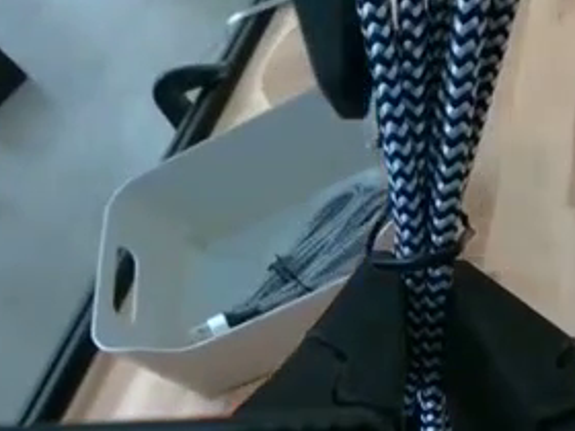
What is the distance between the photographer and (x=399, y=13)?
81mm

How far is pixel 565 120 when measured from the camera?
0.409 metres

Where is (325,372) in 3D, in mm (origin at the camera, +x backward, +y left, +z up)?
(-69, -4, -16)

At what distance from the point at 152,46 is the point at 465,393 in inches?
118.74

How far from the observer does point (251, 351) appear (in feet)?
1.263

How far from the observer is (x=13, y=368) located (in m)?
2.005

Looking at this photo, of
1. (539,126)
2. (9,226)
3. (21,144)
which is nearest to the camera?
(539,126)

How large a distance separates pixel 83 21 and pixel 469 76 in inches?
144.45

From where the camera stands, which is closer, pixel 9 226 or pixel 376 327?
pixel 376 327

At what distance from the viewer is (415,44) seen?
0.082 metres

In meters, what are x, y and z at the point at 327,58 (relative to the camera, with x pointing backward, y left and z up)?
(-0.085, -0.005, 0.020)

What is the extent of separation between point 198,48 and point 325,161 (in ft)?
7.861

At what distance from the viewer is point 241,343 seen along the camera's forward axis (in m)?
0.375

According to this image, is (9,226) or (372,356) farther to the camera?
(9,226)

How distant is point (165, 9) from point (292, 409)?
3.266 m

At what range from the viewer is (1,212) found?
8.629 feet

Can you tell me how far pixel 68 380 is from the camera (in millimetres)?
477

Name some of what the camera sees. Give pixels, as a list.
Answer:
- black-and-white braided USB cable [424, 62]
